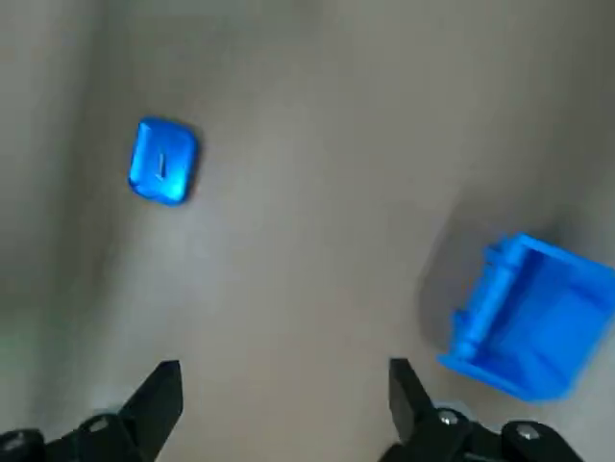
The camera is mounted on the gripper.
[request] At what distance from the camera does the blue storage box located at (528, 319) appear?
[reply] Approximately 44.2 cm
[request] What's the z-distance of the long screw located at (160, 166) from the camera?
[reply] Approximately 49.7 cm
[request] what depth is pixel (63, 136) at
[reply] Approximately 54.5 cm
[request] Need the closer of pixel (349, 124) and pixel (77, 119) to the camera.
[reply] Pixel (349, 124)
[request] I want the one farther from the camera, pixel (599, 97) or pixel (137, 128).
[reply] Pixel (137, 128)
